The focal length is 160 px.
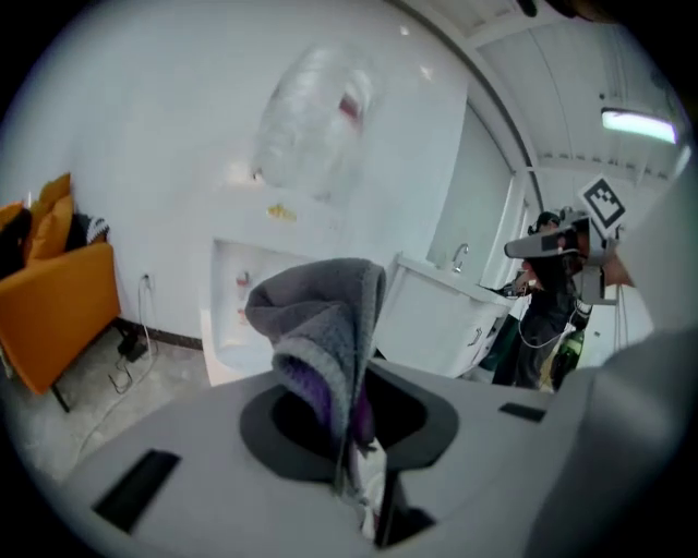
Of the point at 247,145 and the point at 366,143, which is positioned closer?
the point at 247,145

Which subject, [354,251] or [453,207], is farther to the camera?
[453,207]

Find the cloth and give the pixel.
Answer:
(326,326)

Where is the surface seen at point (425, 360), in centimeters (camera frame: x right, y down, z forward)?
(39.3, 41.5, 74.0)

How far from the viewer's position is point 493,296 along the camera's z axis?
0.627 metres

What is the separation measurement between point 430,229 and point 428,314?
1.833ft

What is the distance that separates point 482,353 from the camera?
3.198ft

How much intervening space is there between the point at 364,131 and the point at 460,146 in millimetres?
1065

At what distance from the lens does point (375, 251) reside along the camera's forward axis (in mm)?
883

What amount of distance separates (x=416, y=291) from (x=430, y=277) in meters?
0.119

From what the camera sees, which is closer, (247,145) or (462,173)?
(247,145)

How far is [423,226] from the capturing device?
94.5 cm

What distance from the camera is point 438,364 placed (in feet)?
2.308

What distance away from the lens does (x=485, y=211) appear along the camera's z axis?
4.678ft

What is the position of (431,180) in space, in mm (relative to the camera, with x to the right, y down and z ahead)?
(507, -601, 855)

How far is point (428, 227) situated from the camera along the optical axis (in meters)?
0.959

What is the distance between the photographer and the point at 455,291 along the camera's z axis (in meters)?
0.631

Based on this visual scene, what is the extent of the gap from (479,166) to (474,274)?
119.5cm
